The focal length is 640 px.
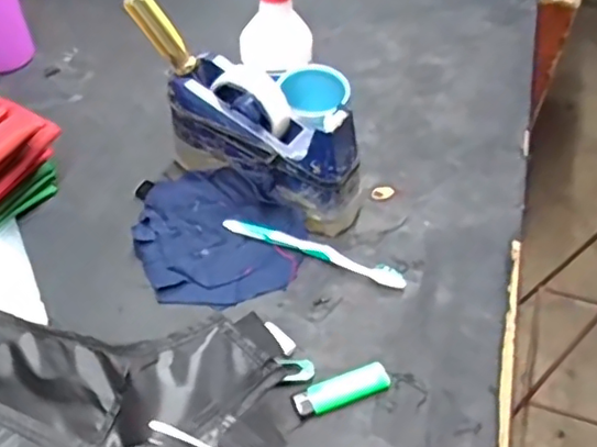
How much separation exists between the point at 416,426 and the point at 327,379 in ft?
0.26

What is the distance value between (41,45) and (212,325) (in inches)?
22.45

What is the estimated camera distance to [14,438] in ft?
1.26

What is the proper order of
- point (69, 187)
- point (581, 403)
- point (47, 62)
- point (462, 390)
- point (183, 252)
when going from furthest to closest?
point (581, 403)
point (47, 62)
point (69, 187)
point (183, 252)
point (462, 390)

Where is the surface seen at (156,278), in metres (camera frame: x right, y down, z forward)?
(-0.135, 0.053, 0.596)

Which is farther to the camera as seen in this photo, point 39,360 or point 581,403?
point 581,403

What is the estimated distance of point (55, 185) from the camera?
67.4 centimetres

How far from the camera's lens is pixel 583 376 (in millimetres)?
1504

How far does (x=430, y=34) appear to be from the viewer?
87.2 centimetres

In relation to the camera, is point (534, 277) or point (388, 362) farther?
point (534, 277)

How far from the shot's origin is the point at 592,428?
4.220 ft

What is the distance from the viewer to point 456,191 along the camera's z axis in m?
0.69

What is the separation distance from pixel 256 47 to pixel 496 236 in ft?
1.06

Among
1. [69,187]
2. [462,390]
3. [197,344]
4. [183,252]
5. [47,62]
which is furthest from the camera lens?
[47,62]

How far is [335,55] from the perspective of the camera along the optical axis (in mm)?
877

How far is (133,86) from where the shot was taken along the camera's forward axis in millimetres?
804

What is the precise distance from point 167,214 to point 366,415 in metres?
0.28

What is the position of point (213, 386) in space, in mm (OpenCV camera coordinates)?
(-62, 119, 451)

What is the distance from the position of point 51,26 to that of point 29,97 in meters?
0.15

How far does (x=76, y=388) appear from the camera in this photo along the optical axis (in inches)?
18.25

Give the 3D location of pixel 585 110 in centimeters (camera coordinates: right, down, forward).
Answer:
(92.2, -35.7, 216.7)

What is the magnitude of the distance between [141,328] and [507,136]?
0.46m

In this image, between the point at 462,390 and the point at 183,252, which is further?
the point at 183,252
